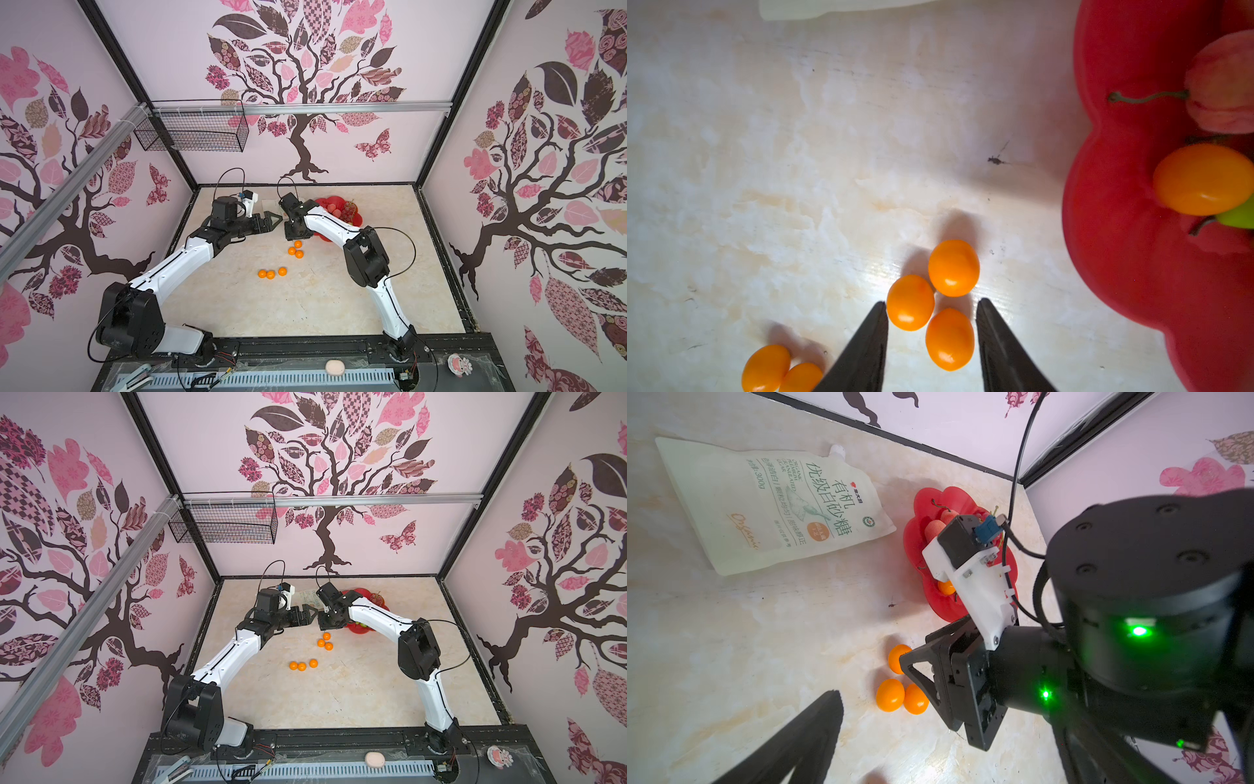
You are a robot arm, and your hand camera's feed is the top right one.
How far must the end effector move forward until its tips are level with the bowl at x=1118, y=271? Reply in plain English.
Measured along the approach axis, the fingertips are short of the bowl at x=1118, y=271 by 1.3cm.

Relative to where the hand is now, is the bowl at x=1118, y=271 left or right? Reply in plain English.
Horizontally, the bowl at x=1118, y=271 is offset from the gripper to the right.

